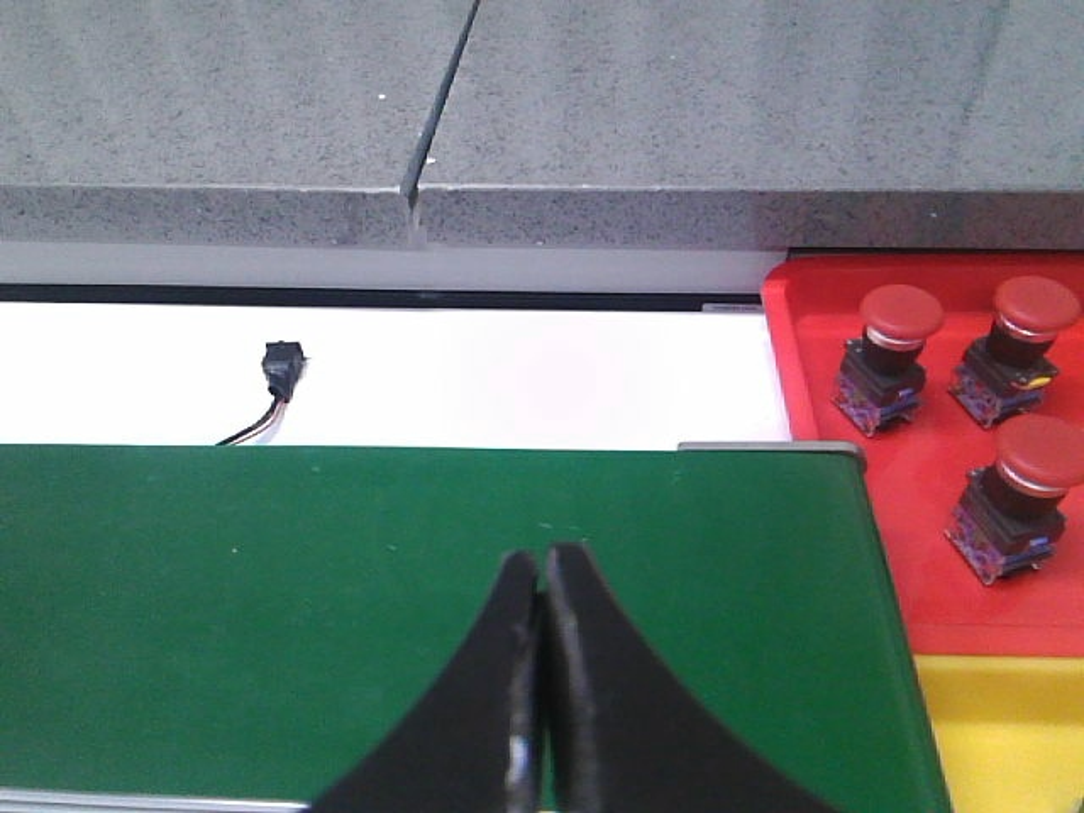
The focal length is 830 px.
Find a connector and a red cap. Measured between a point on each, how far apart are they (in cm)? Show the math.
Connector: at (283, 359), depth ≈ 49.0 cm
Red cap: at (1040, 449), depth ≈ 34.2 cm
Gap in the image plane ≈ 35.5 cm
Depth gap = 49.0 - 34.2 = 14.8 cm
Distance = √(gap in the image plane² + depth gap²) = √(35.5² + 14.8²) = 38.5 cm
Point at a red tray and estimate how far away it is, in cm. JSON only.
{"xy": [1028, 613], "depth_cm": 37.2}
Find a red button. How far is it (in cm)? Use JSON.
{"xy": [901, 312], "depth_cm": 40.2}
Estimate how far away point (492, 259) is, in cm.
51.9
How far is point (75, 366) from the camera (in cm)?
51.6
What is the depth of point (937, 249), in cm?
48.0
